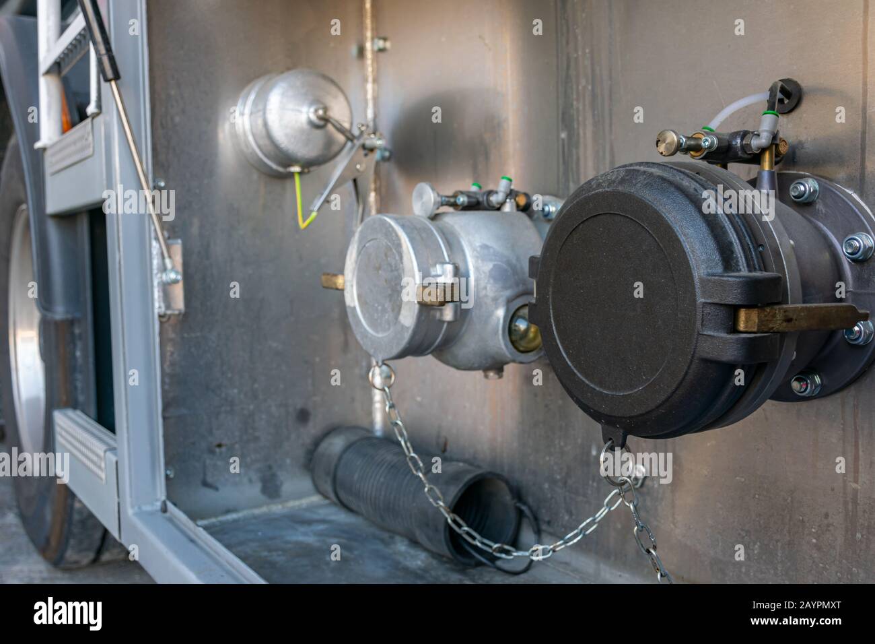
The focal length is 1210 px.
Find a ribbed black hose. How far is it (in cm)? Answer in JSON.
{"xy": [403, 496], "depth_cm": 178.4}
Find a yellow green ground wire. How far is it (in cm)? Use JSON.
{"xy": [299, 207], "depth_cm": 198.1}
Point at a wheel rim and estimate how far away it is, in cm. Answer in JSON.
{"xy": [25, 338], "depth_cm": 252.9}
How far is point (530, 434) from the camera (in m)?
1.753
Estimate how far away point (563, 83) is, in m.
1.655
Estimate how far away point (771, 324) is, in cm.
121.6
